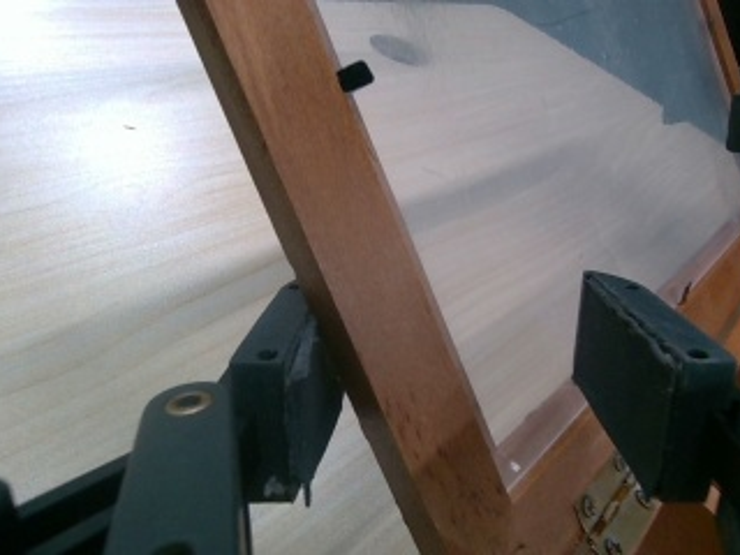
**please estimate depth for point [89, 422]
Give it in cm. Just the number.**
14.2

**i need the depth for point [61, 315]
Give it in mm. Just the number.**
161

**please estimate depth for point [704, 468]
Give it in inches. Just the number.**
2.6

